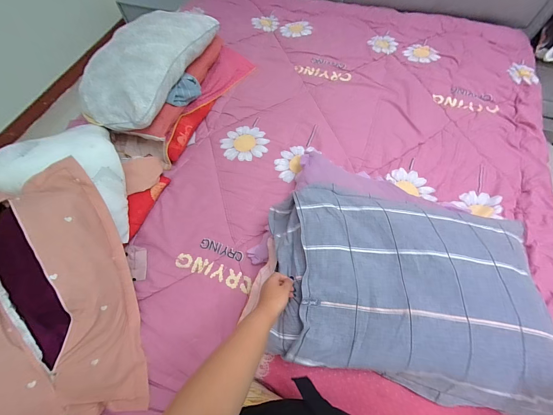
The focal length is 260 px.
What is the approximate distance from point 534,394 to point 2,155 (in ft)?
4.160

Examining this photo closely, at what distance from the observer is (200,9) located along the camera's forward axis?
1346 millimetres

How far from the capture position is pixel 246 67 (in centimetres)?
113.9

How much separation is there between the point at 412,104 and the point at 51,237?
4.118 feet

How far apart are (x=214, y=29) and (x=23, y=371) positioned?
3.990ft

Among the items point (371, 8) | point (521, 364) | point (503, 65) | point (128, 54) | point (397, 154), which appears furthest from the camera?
point (371, 8)

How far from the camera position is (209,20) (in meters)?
0.982

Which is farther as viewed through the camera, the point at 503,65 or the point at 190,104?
the point at 503,65

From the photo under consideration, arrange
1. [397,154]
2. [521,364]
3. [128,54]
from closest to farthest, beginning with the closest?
[521,364]
[128,54]
[397,154]

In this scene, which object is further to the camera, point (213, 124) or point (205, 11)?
point (205, 11)

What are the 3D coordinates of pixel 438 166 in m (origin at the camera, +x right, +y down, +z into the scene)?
(0.567, -0.144, 0.913)

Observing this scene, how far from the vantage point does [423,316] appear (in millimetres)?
482

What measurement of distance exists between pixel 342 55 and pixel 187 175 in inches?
34.56

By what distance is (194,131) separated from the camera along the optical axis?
100.5 centimetres

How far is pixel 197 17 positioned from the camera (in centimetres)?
95.5

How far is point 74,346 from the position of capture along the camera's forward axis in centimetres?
61.1

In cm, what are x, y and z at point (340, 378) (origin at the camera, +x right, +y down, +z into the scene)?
(13.6, 36.6, 56.1)

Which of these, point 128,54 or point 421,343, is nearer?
point 421,343

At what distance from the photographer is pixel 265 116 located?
1.043 meters

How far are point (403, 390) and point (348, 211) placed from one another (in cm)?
37.5

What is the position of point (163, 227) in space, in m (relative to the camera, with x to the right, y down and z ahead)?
(-0.369, 0.065, 0.841)

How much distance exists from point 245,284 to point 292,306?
0.832ft

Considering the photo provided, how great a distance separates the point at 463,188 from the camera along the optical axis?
0.870 metres
